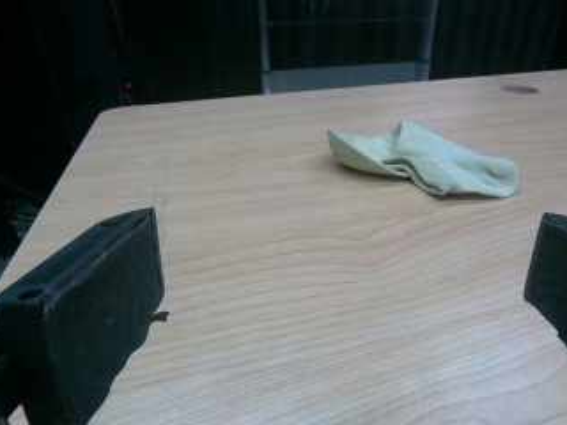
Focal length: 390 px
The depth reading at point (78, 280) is 6 cm.
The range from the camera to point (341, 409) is 14 cm.
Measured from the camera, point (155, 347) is 17 cm away.
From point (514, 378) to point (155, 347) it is 15 cm.
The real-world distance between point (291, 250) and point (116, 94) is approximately 149 cm.
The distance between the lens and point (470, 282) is 19 cm.
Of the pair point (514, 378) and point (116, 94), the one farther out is point (116, 94).
